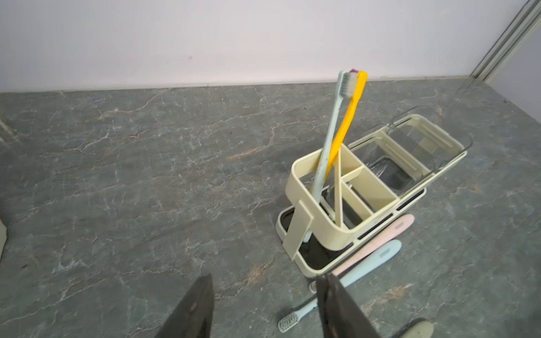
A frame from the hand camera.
> What's the length of the vector from the point at (318,27) to the point at (209,88) (inches)?
10.1
> What's the length of the vector from the point at (280,267) to the point at (427,274) (inches)?
7.1
> What's the length of the vector from the point at (360,268) to the point at (60,87) (inches)?
23.7
> What depth does the camera see the point at (318,27) at (inches)?
18.9
> What's the difference between how far the point at (209,88) is and how far the point at (427,274) is from the camera (inches)?
6.8
